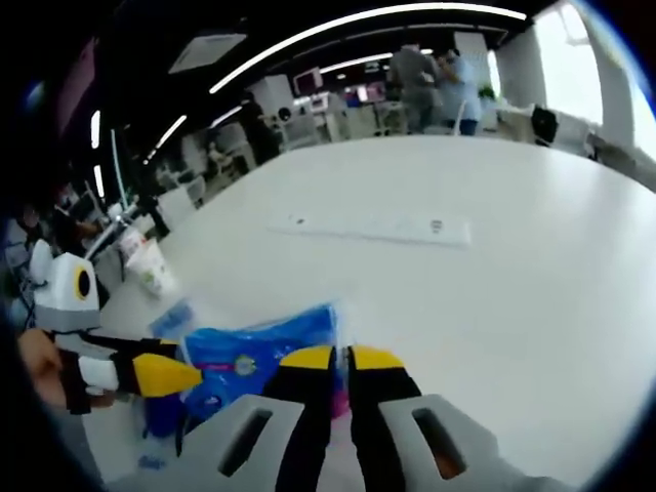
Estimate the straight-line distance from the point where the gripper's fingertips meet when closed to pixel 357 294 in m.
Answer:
0.073

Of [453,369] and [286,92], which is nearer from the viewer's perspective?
[453,369]

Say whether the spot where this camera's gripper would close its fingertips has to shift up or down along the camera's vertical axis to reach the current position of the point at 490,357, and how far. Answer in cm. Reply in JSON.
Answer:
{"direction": "down", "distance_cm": 2.3}

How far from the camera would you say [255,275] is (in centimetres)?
26.0

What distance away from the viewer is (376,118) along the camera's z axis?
9.222 feet

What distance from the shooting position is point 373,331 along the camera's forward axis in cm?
16.5

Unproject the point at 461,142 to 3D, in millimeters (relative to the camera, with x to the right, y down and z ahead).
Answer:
(372, -323, 525)

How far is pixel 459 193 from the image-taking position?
0.978ft

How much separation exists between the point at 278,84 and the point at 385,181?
18.329ft

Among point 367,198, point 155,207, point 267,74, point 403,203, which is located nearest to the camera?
point 403,203

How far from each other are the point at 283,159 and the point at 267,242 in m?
0.656

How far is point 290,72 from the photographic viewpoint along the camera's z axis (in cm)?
395.0

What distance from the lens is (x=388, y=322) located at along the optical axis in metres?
0.168

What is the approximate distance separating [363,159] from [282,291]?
1.455ft

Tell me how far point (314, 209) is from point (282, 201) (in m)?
0.111

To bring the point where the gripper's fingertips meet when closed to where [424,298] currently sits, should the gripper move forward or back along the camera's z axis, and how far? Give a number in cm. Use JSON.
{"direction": "forward", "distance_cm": 4.8}

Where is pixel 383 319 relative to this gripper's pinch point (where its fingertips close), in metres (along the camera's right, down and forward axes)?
(0.026, 0.003, 0.044)

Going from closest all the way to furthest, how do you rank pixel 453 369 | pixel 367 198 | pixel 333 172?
pixel 453 369
pixel 367 198
pixel 333 172

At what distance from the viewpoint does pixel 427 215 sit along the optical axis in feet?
0.882

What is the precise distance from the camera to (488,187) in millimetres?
294

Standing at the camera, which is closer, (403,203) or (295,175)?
(403,203)

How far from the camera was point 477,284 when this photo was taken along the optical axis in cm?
16.9

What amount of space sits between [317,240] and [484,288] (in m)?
0.208

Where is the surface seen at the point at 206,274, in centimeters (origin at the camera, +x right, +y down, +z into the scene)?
(-20.6, 3.9, 29.1)

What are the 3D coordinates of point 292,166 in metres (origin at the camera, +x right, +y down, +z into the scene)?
(-0.154, -0.277, 0.677)

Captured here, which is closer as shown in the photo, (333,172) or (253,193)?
(333,172)

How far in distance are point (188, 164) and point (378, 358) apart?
5457 mm
